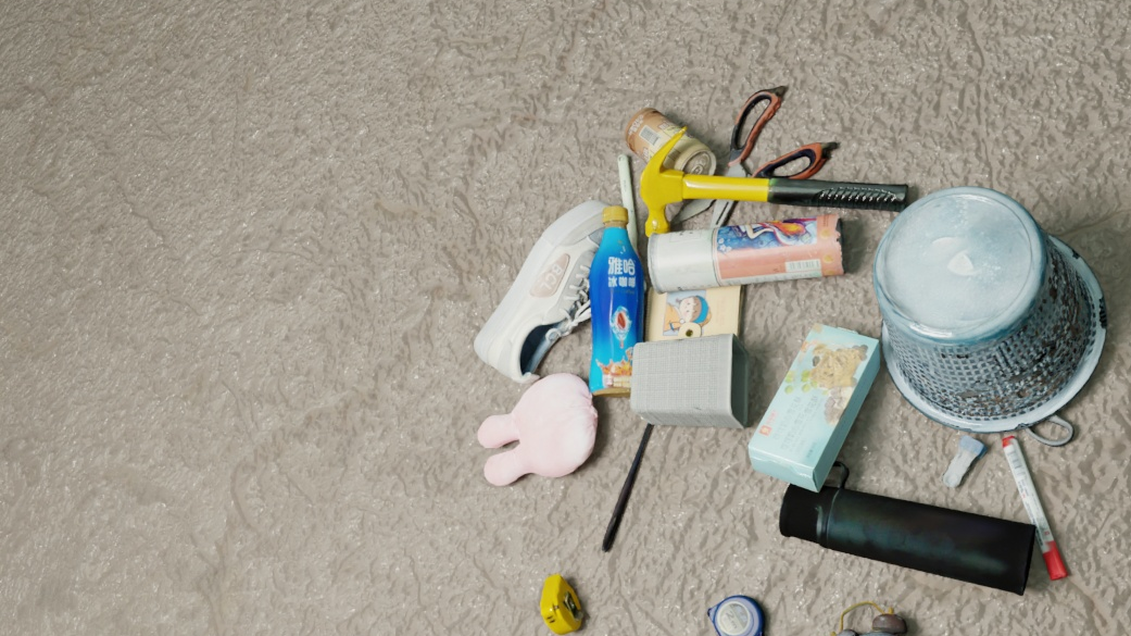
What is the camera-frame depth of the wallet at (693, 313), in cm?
115.3
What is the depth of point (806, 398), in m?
1.007
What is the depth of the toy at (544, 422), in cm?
116.7
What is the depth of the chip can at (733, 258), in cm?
111.4
